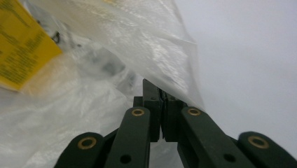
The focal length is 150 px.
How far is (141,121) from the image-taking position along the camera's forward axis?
0.066 meters

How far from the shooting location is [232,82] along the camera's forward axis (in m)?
0.132

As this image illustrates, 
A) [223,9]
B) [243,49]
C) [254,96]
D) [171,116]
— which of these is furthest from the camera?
[223,9]

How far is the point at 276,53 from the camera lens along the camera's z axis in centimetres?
14.3

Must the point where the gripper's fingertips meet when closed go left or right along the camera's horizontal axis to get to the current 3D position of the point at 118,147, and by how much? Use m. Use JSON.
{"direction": "left", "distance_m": 0.019}

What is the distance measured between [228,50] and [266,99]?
5.5 cm

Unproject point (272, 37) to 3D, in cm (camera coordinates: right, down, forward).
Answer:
(12.5, -4.6, 15.1)

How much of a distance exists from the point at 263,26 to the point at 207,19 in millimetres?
58

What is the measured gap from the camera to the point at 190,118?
0.068 m

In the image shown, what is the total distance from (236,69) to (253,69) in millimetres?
15

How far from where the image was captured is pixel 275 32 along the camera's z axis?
0.506 ft

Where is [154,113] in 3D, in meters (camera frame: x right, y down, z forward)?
(0.003, 0.015, 0.079)

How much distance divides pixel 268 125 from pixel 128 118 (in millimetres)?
111

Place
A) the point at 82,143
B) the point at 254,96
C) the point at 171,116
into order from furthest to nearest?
the point at 254,96, the point at 171,116, the point at 82,143

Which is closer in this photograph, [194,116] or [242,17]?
[194,116]

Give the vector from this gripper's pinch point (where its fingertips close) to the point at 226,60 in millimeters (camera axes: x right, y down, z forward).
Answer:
(65, -31, 30)

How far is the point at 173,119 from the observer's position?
0.079m

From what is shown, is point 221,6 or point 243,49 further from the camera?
point 221,6

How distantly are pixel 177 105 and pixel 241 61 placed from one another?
3.92 inches

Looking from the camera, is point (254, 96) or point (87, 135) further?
point (254, 96)

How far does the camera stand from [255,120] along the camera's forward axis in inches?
4.56

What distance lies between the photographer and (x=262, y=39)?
0.496 feet

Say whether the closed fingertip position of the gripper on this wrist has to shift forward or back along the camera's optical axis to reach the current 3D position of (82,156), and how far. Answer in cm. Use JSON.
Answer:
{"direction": "back", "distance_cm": 6.3}

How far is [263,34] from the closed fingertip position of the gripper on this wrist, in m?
0.132

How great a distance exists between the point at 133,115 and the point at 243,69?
0.118m

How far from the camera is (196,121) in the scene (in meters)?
0.066

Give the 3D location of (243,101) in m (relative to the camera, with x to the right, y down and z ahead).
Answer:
(0.078, 0.014, 0.123)
